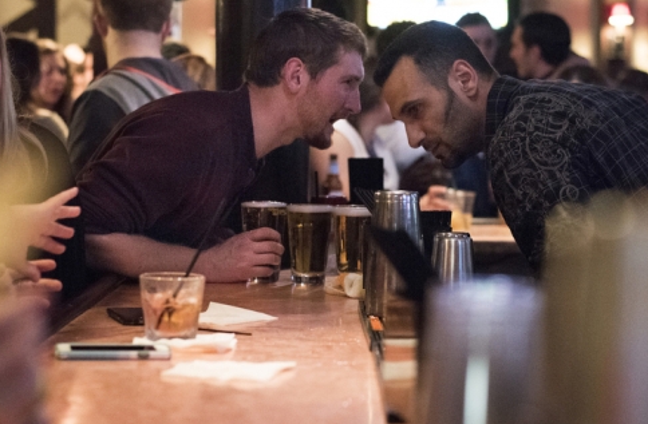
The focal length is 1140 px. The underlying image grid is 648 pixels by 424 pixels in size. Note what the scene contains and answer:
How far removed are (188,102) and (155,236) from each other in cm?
33

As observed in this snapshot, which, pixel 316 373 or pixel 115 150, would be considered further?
pixel 115 150

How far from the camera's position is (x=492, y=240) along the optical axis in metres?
3.84

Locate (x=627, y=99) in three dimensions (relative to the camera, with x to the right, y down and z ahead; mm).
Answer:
(650, -242, 2465)

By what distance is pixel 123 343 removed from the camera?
1.62 m

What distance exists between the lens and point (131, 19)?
377 cm

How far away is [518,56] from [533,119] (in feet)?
10.7

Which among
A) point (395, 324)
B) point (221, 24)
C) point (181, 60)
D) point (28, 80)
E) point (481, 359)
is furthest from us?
point (181, 60)

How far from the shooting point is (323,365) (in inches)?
59.6

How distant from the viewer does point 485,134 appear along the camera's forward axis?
8.64 ft

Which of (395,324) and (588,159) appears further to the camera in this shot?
(588,159)

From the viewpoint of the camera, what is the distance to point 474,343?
905 millimetres

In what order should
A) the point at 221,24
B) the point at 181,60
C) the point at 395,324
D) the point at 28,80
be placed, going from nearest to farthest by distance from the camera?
1. the point at 395,324
2. the point at 221,24
3. the point at 28,80
4. the point at 181,60

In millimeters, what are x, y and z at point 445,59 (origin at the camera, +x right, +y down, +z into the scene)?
(294, -371, 2765)

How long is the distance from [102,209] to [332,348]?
983mm

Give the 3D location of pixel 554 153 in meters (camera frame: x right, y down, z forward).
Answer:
(0.47, -0.12, 2.33)

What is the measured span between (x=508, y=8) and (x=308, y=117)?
6694mm

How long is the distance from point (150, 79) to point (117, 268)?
1.38m

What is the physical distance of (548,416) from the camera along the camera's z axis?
85 centimetres

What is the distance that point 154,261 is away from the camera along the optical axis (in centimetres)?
241

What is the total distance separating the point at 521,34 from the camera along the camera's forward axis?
547 centimetres

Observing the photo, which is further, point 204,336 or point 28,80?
point 28,80

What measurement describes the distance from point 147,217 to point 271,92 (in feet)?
1.61
